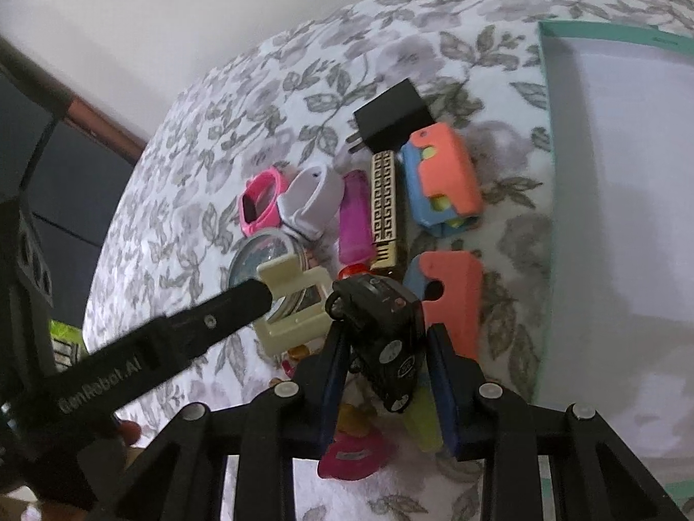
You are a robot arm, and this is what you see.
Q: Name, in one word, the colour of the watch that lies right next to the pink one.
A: White
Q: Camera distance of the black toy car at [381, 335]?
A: 4.0 inches.
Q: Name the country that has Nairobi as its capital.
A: Nairobi is the capital of Kenya.
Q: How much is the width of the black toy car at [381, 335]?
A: 1.1 inches.
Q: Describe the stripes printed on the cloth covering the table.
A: The cloth isn't striped; it has a print of grey flowers and leaves.
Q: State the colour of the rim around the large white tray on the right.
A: Teal green
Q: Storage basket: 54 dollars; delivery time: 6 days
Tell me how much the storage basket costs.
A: The storage basket costs 54 dollars.
